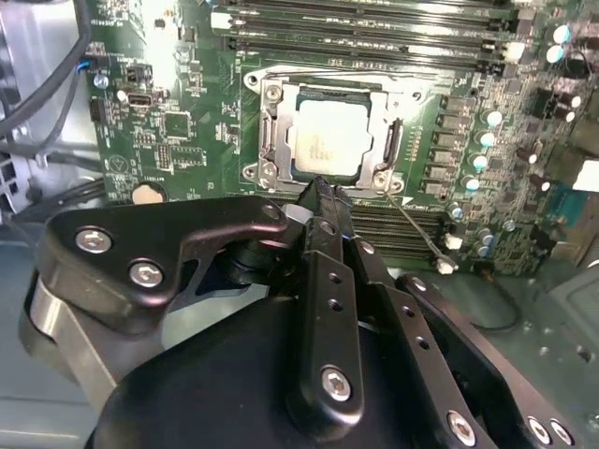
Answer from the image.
the surface at (71, 36) distance from viewpoint: 21.5 centimetres
the cpu cover at pixel (271, 138) camera depth: 22.1 centimetres
closer to viewer the surface at (445, 189) vs the surface at (72, 62): the surface at (72, 62)
the surface at (468, 20) z-depth: 19.1 centimetres
